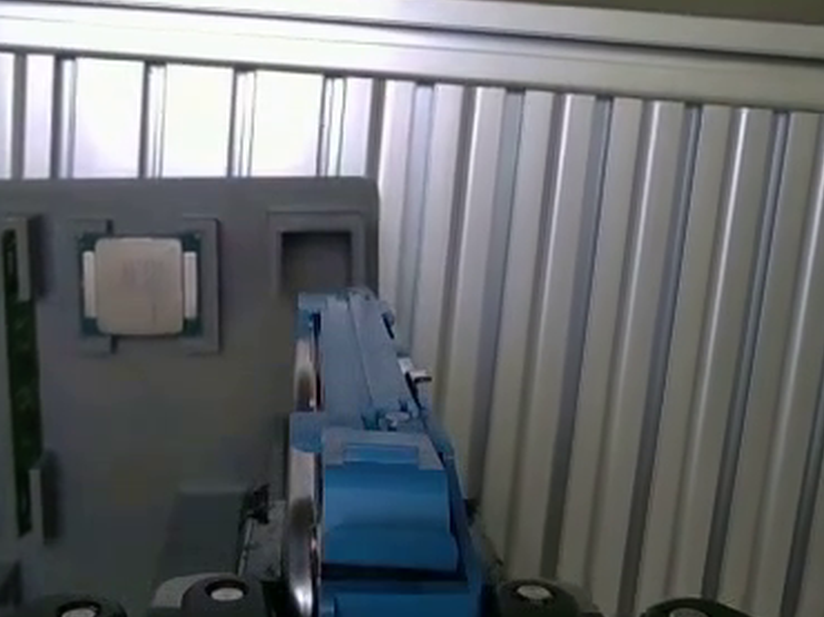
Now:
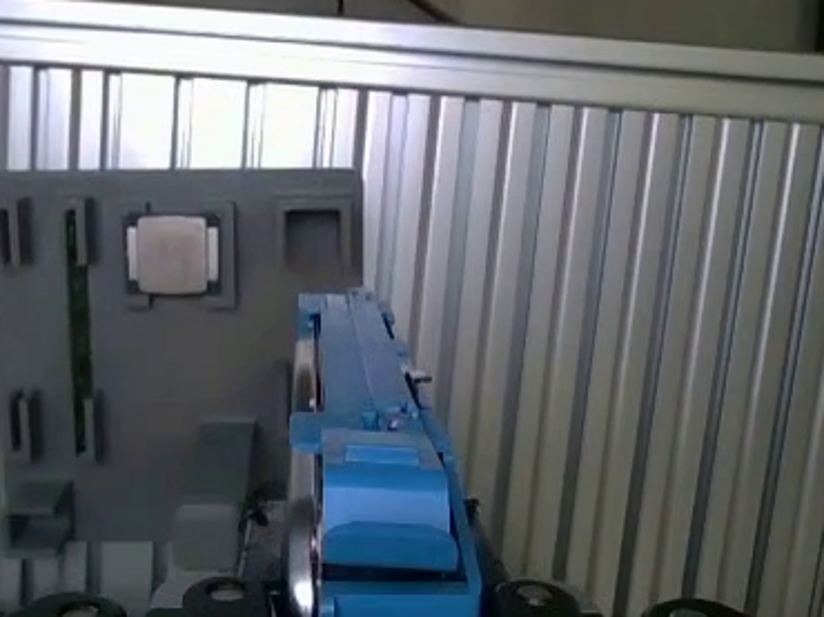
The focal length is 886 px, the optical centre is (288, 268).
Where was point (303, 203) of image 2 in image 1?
[304, 222]
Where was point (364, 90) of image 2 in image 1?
[378, 79]
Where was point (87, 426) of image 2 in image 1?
[34, 500]
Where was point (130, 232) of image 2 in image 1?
[86, 258]
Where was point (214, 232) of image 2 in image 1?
[193, 258]
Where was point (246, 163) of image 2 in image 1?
[232, 170]
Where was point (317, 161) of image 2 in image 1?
[321, 168]
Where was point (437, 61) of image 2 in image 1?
[471, 42]
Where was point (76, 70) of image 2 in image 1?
[20, 53]
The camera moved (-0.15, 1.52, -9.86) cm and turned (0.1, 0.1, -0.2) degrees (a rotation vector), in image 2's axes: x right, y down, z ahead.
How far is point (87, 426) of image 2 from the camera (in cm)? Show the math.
Match in image 1: (34, 500)
Lens distortion: small
Without the rotation = (34, 500) rotated by (-0.1, -0.1, 0.2) degrees = (31, 501)
Shift in y = 501 - 426 = 75 px
Pixels from centre = 501 - 268 = 233 px
Depth = (focal length × move down - pixels from centre × move ahead) / shift = (886 × 1.52 - 233 × (-9.86)) / 75 = (1346.72 - (-2297.38)) / 75 = 3644.1 / 75 = 48.6 cm
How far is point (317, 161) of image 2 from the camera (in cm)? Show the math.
Match in image 1: (321, 168)
Lens distortion: small
Without the rotation = (321, 168) rotated by (-0.1, -0.1, 0.2) degrees = (320, 170)
Shift in y = 170 - 161 = 9 px, too small to triangulate
Estimated depth ≈ 49.6 cm
